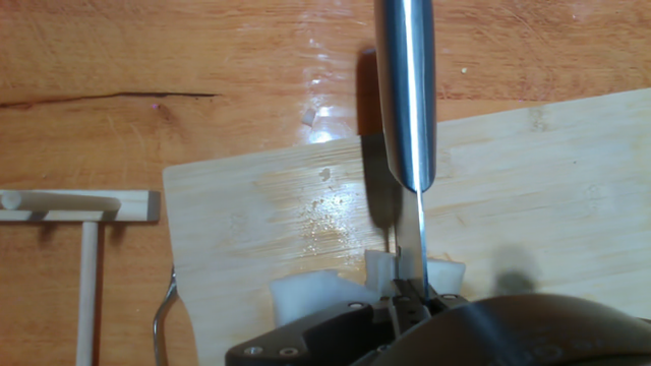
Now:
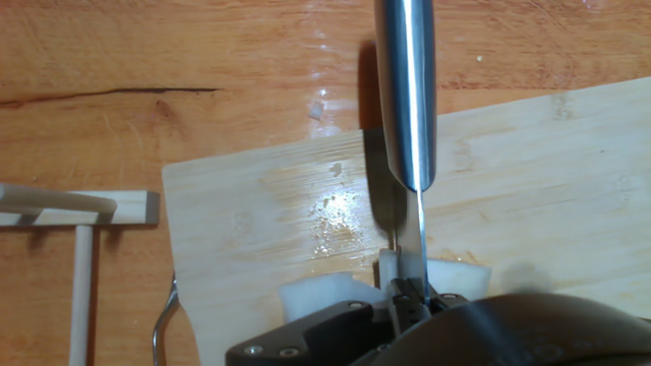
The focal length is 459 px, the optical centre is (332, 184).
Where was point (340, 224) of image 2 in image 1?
[327, 225]
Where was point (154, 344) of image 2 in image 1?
[154, 331]
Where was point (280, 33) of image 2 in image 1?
[275, 41]
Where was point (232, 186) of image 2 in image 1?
[228, 188]
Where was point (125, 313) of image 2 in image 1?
[128, 303]
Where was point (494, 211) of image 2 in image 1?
[471, 216]
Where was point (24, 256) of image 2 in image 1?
[35, 248]
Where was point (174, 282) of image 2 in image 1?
[173, 275]
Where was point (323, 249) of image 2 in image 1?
[312, 248]
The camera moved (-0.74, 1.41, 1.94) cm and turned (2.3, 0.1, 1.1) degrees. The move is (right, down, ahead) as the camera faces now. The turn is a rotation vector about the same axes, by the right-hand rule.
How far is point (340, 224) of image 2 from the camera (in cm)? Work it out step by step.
Match in image 1: (327, 225)
Lens distortion: small
Corrected for the turn = (327, 225) rotated by (-2.3, -0.1, -1.1) degrees = (327, 244)
Parallax in y = 244 - 224 = 20 px
Pixels from centre = 244 - 184 = 60 px
Depth = (focal length · move down - pixels from centre · move ahead) / parallax = (459 · 1.41 - 60 · 1.94) / 20 = (647.19 - 116.4) / 20 = 530.79 / 20 = 26.5 cm
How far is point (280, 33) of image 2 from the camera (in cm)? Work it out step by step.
Match in image 1: (275, 41)
Lens distortion: small
Corrected for the turn = (275, 41) rotated by (-2.3, -0.1, -1.1) degrees = (272, 62)
Parallax in y = 62 - 33 = 29 px
Pixels from centre = 62 - 184 = -122 px
Depth = (focal length · move down - pixels from centre · move ahead) / parallax = (459 · 1.41 - (-122) · 1.94) / 29 = (647.19 - (-236.68)) / 29 = 883.87 / 29 = 30.5 cm
